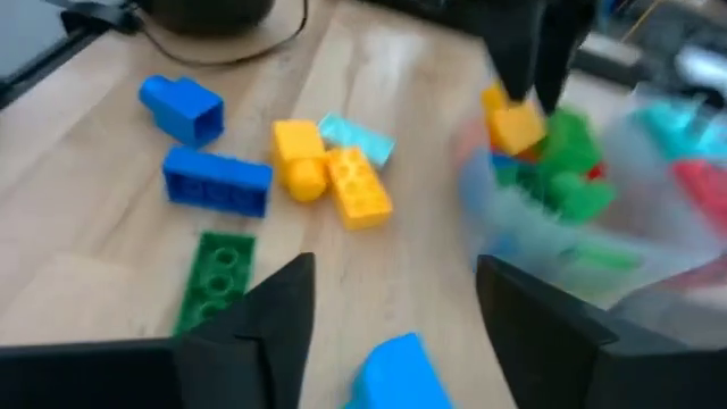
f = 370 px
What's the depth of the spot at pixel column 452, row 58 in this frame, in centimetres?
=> Depth: 47cm.
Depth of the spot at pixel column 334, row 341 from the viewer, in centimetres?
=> It's about 21cm away.
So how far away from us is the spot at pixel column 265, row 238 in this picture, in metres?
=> Around 0.24m.
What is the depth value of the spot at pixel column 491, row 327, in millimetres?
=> It's 95mm away.
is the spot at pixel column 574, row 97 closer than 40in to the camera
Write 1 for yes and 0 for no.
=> 1
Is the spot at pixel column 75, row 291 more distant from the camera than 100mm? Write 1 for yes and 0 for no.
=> 1
